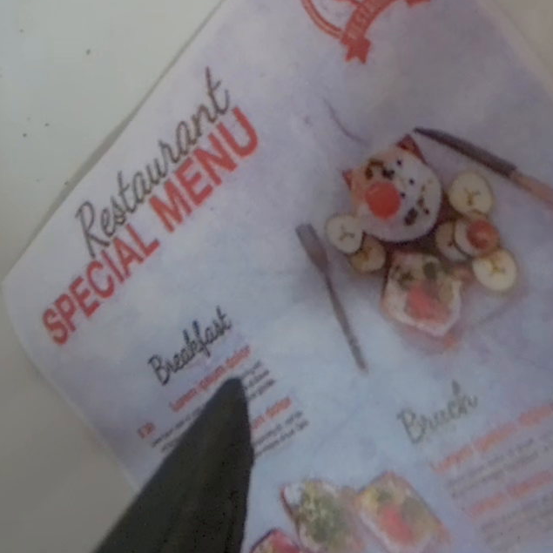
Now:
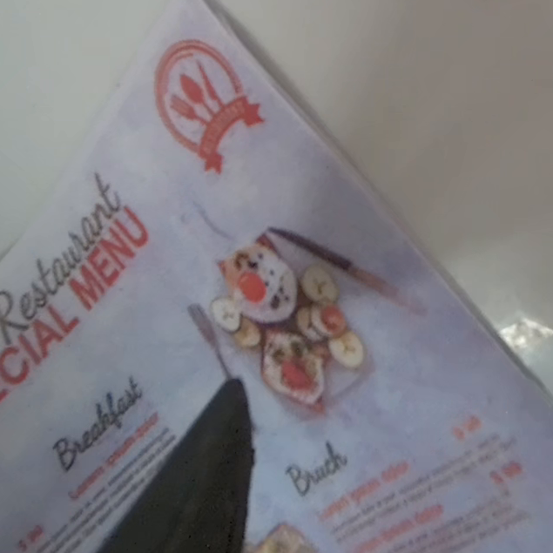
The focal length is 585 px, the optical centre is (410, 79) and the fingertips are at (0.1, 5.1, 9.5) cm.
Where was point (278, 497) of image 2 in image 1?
[385, 444]
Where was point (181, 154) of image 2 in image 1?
[318, 42]
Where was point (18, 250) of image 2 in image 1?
[106, 160]
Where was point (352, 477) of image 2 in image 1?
[480, 422]
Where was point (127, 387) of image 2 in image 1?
[214, 318]
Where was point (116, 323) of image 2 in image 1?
[202, 248]
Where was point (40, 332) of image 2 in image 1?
[121, 251]
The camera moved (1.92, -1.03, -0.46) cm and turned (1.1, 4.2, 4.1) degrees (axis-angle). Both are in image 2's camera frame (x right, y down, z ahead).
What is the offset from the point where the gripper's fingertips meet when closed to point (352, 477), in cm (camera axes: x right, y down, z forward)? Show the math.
Match in image 1: (480, 422)
Lens distortion: small
Without the rotation = (480, 422) rotated by (-1.1, -4.2, -4.1) degrees = (462, 430)
Shift in x = 462 − 352 = 110 px
Pixels from centre = 462 − 410 = 52 px
Depth = (focal length × move right − pixels from centre × move ahead) ÷ shift = (585 × 1.92 − 52 × (-0.46)) ÷ 110 = (1123.2 − (-23.92)) ÷ 110 = 1147.12 ÷ 110 = 10.4 cm
Right of the camera ≈ -1.0 cm
Down from the camera ≈ 6.6 cm
Offset = (right, down, depth) − fingertips = (-1.0, 6.6, 10.4) − (0.1, 5.1, 9.5) = (-1.1, 1.5, 0.9) cm
Is that point where the fingertips would close? maybe
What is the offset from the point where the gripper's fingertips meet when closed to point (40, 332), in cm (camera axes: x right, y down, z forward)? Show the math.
Match in image 1: (121, 251)
Lens distortion: small
Without the rotation = (121, 251) rotated by (-1.1, -4.2, -4.1) degrees = (78, 293)
Shift in y = 293 − 332 = -39 px
Pixels from centre = 293 − 79 = 214 px
Depth = (focal length × move down − pixels from centre × move ahead) ÷ shift = (585 × (-1.03) − 214 × (-0.46)) ÷ (-39) = (-602.55 − (-98.44)) ÷ (-39) = -504.11 ÷ (-39) = 12.9 cm
Right of the camera ≈ -8.2 cm
Down from the camera ≈ 5.2 cm
Offset = (right, down, depth) − fingertips = (-8.2, 5.2, 12.9) − (0.1, 5.1, 9.5) = (-8.3, 0.1, 3.4) cm
Is that point where the fingertips would close? no
